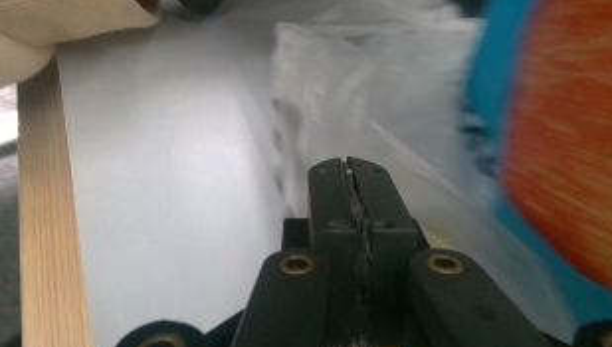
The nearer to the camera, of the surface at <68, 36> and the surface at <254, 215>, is the surface at <254, 215>.
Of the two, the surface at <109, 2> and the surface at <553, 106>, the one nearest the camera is the surface at <553, 106>.
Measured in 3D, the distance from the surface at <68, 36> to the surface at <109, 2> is 3.2 cm.
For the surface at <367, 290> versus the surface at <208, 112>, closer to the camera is the surface at <367, 290>.
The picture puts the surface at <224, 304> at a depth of 14.1 cm.
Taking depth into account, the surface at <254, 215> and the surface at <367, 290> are 8.4 cm apart.
